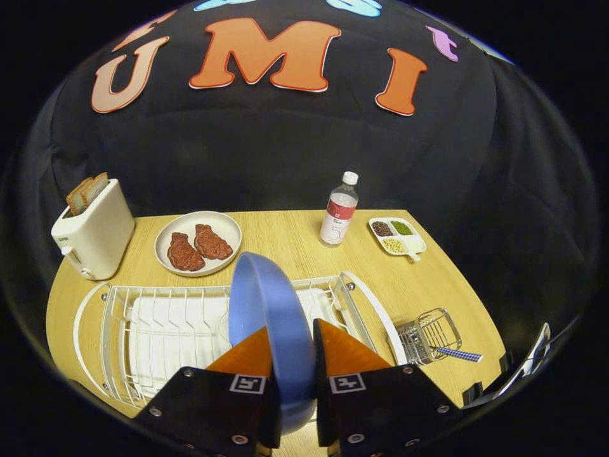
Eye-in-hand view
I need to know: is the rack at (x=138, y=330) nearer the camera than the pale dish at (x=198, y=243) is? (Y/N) Y
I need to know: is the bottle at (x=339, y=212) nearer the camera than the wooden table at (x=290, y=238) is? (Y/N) Y
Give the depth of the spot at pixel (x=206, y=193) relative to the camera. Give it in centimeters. The depth is 57.2 cm.
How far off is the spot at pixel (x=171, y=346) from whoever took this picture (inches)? I'd say 8.7 in.
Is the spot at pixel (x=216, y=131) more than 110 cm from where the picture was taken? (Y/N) N
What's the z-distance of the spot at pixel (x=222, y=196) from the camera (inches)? The spot at pixel (x=222, y=196) sits about 23.3 in away.
